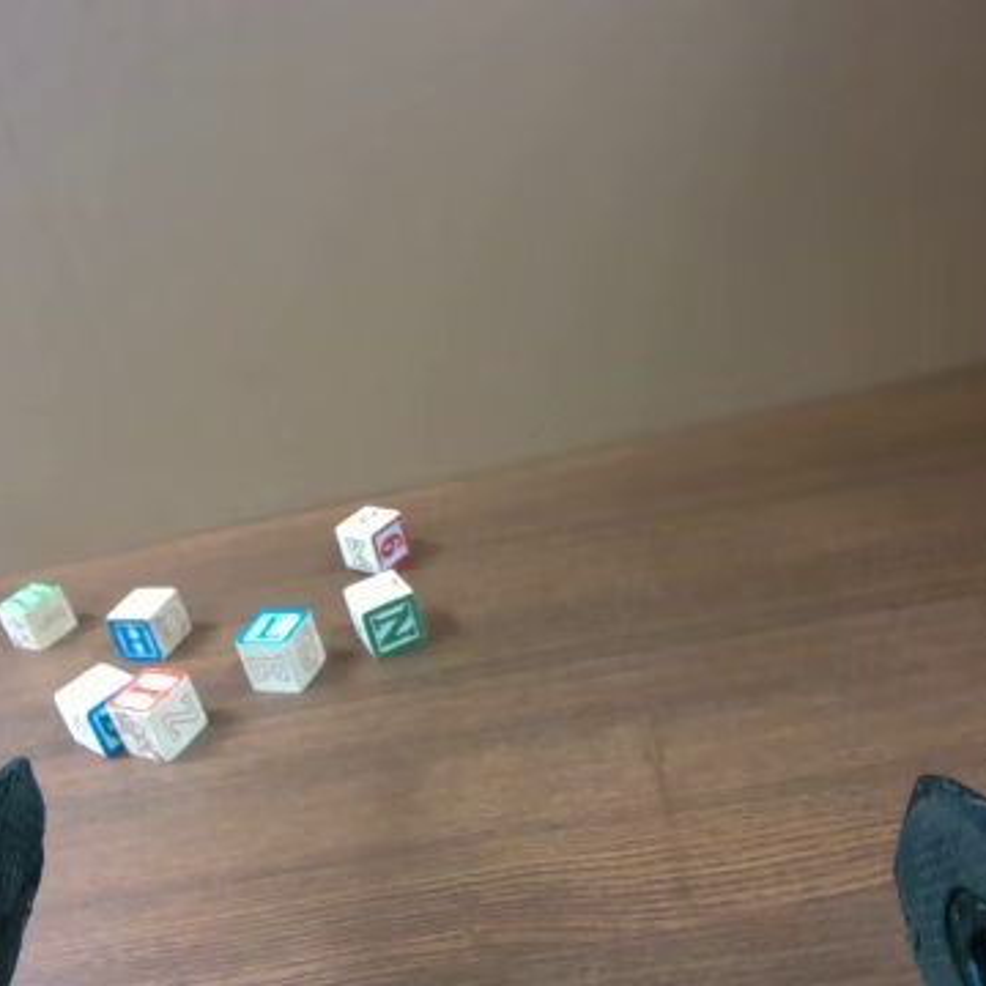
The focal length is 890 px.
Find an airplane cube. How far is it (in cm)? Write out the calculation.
Location: (280, 653)
Opposite edges: (268, 612), (294, 690)
Apparent size = sqrt((294 - 268)^2 + (690 - 612)^2) = 82 px
True size ≈ 4.1 cm
Distance from the camera = focal length * true size / apparent size = 890 * 4.1 / 82 = 44.5 cm
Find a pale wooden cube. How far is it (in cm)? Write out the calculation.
Location: (154, 708)
Opposite edges: (137, 674), (177, 755)
Apparent size = sqrt((177 - 137)^2 + (755 - 674)^2) = 90 px
True size ≈ 4.4 cm
Distance from the camera = focal length * true size / apparent size = 890 * 4.4 / 90 = 43.5 cm
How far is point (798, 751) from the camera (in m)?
0.339
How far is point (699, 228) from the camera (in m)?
0.584
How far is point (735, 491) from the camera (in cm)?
53.3
